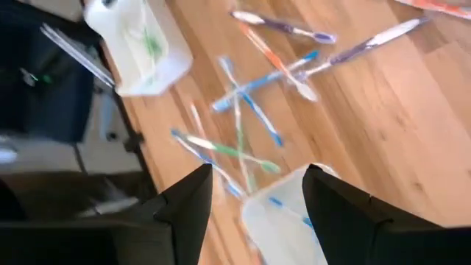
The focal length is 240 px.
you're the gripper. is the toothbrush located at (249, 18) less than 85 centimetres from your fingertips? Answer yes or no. yes
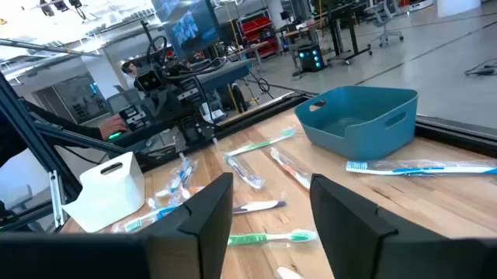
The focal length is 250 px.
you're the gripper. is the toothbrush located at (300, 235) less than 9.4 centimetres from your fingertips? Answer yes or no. no
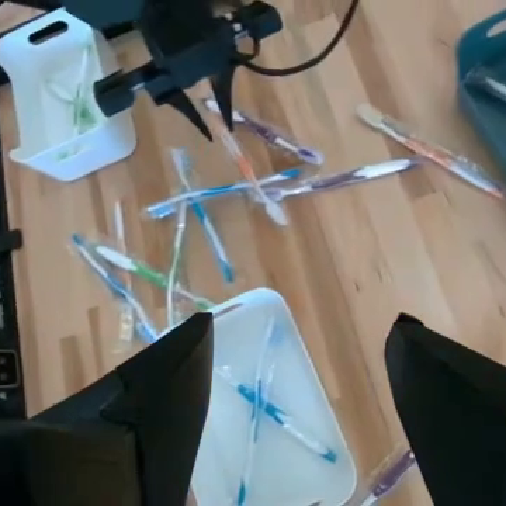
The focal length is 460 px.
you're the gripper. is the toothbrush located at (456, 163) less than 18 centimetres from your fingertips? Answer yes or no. no
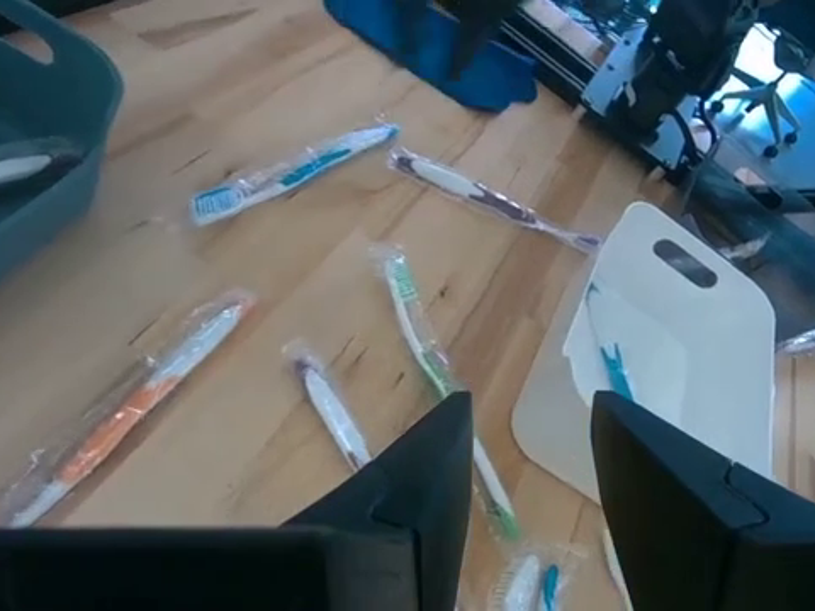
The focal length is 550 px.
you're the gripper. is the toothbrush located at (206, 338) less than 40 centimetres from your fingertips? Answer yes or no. yes
